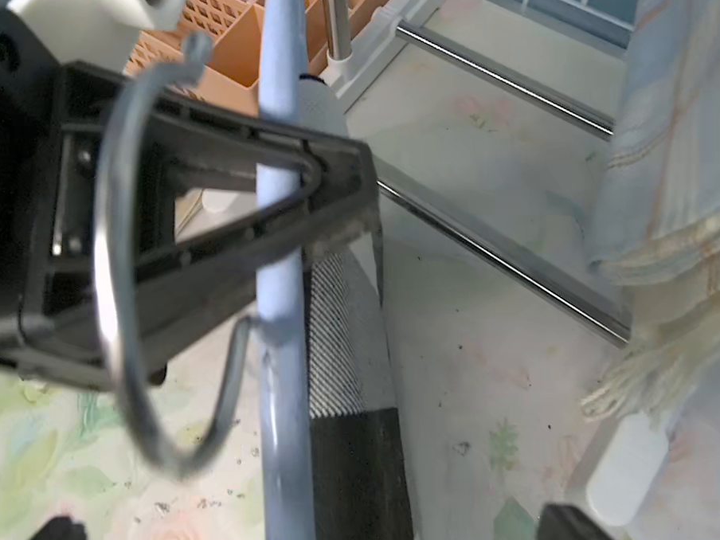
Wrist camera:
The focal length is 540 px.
Query: In this picture, how far from the camera is the spot at pixel (x=388, y=105) in cm? Just the number.
Result: 55.8
Query: In this picture, how far from the camera is the spot at pixel (x=224, y=307) in cm? Just the number.
Result: 13.0
Query: In this picture, how far from the camera is the spot at pixel (x=474, y=538) in cm? Just the number.
Result: 40.9
Query: In this picture, how far from the camera is the spot at pixel (x=501, y=157) in cm? Just the number.
Result: 53.2
Query: In this picture, how far from the camera is the spot at pixel (x=654, y=48) in cm? Just the number.
Result: 34.1
Query: In this picture, how far from the camera is the spot at pixel (x=495, y=357) in cm? Just the number.
Result: 45.9
Query: Judging from the image, how far is the spot at pixel (x=9, y=454) from the spot at pixel (x=388, y=105) in cm? Just the number.
Result: 46.4
Query: how far is it the spot at pixel (x=474, y=538) to the spot at pixel (x=495, y=357)
Use cm. Just the number.
Result: 12.6
